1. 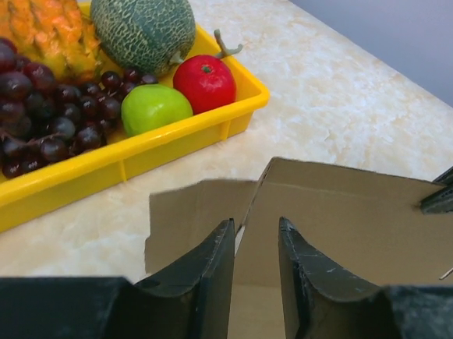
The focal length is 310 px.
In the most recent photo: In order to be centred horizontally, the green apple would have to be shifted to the right.
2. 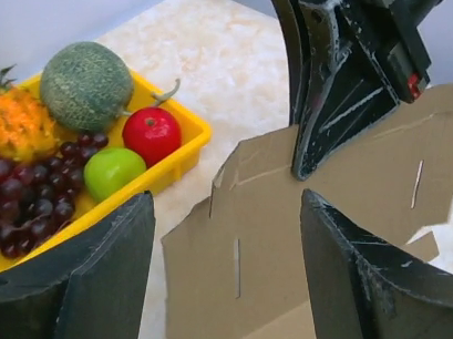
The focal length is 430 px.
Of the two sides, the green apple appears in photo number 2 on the left.
